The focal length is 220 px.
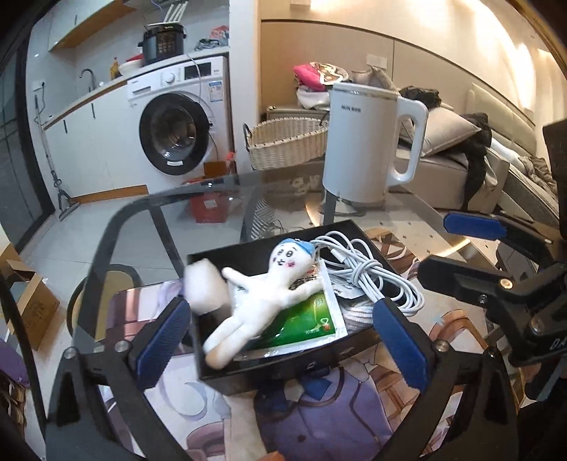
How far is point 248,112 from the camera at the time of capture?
102.0 centimetres

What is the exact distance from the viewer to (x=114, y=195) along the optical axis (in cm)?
134.0

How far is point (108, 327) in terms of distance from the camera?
0.19 meters

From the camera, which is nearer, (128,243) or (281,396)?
(281,396)

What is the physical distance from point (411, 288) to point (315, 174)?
0.42m

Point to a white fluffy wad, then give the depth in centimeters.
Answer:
(206, 287), 14.9 centimeters

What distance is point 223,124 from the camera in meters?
1.02

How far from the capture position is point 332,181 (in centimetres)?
42.1

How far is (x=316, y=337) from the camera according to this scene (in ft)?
0.46

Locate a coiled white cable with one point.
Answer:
(372, 273)

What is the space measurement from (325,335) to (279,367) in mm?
40

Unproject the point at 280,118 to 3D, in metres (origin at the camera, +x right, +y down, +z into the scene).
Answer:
(-0.011, -0.670, 1.121)

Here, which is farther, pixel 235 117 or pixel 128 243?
pixel 235 117

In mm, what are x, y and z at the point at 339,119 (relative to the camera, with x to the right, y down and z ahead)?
(102, -206, 339)

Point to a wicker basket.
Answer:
(287, 142)

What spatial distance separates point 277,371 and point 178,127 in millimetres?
1412

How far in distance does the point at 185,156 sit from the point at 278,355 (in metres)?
1.15

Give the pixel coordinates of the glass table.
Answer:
[149,209]

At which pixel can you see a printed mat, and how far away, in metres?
(319, 418), 0.138 metres

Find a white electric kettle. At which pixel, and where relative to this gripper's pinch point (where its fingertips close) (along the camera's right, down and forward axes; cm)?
(365, 149), offset (14.8, -18.8, 21.4)

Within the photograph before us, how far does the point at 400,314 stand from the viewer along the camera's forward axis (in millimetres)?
88

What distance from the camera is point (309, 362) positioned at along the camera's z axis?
0.14 meters

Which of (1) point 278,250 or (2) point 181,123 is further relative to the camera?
(2) point 181,123
